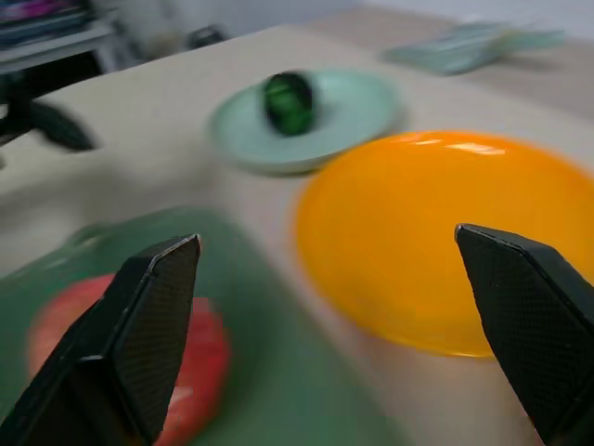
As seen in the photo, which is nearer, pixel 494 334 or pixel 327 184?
pixel 494 334

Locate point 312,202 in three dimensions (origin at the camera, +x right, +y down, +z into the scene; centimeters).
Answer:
(1.5, -1.6, 27.9)

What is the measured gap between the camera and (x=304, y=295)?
224mm

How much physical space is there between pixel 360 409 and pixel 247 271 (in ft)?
0.368

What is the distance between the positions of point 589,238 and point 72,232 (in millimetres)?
372

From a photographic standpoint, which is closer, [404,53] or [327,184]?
[327,184]

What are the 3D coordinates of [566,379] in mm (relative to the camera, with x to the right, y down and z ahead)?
(47, 27, 62)

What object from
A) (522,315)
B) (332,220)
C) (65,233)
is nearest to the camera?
(522,315)

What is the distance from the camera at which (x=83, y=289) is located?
6.45 inches

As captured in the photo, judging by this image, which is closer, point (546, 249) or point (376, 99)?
point (546, 249)

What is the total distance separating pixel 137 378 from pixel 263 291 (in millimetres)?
170

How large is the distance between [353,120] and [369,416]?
28.1 cm

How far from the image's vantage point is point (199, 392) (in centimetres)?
15.6

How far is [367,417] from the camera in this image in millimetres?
166

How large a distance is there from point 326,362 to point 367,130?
9.06 inches

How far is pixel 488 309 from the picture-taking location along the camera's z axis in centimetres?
8.5

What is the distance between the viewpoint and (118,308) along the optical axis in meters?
0.063

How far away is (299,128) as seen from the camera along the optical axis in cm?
36.8

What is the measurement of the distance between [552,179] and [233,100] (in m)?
0.333

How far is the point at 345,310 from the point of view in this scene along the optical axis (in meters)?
0.203

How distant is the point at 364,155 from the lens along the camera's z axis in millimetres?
315

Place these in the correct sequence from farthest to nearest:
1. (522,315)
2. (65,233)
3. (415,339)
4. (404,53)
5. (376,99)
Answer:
(404,53), (376,99), (65,233), (415,339), (522,315)

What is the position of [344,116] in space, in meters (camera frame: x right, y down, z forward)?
(0.055, -0.110, 0.380)
